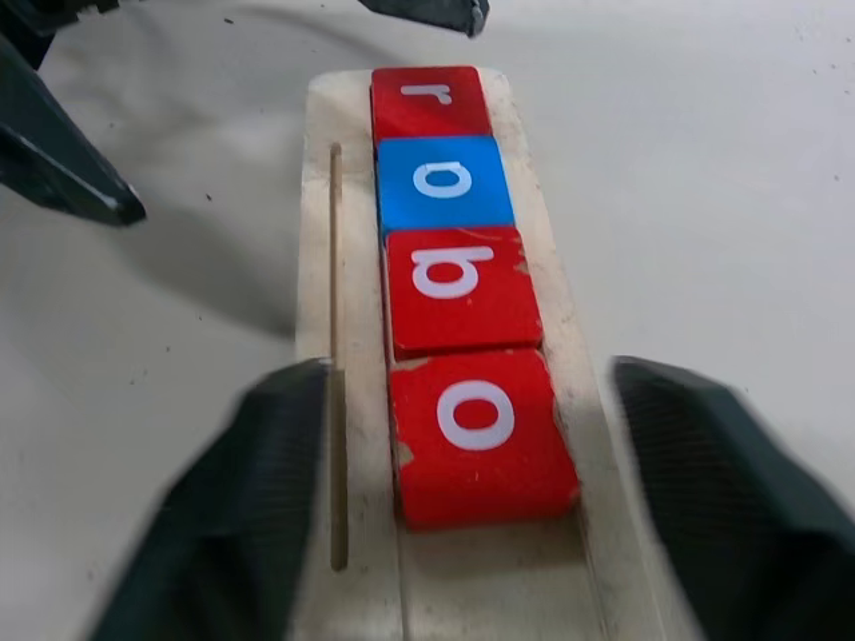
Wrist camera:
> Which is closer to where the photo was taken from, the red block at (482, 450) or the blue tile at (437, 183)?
the red block
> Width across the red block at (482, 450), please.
approximately 0.028m
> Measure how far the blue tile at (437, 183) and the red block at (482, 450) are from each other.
approximately 0.067m
